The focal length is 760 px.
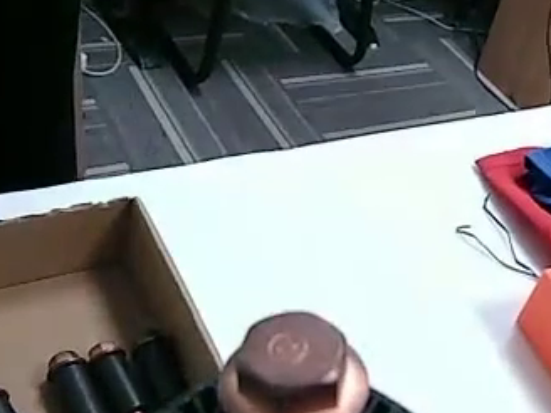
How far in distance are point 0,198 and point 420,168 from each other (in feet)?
0.99

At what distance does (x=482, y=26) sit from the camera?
2149 mm

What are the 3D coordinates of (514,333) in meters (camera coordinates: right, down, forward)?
(0.155, 0.082, 0.477)

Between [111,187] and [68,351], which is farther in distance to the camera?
[111,187]

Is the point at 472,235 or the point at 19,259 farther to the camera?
the point at 472,235

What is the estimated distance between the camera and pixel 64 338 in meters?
0.43

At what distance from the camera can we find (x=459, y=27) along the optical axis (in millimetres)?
2150

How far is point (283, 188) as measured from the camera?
54.7 cm

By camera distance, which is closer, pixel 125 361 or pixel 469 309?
pixel 125 361

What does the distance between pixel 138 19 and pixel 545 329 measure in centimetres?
165.7

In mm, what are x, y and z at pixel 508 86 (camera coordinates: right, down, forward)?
(598, -309, 1942)

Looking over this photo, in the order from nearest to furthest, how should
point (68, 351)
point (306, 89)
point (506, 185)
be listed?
point (68, 351) < point (506, 185) < point (306, 89)

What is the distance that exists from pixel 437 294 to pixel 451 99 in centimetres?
146.7

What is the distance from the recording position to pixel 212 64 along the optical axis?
1.70 metres

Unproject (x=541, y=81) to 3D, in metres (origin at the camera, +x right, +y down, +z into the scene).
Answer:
(0.654, -0.308, 1.851)

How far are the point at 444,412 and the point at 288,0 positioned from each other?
68.62 inches

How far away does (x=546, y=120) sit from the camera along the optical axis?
2.175ft

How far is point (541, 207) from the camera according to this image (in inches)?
21.96

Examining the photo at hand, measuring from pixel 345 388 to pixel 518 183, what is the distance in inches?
20.21

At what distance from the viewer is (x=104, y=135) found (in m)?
1.61

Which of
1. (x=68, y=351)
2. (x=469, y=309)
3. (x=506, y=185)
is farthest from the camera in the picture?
(x=506, y=185)

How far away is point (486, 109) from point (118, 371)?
1.64 m

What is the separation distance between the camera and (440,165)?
1.954 ft
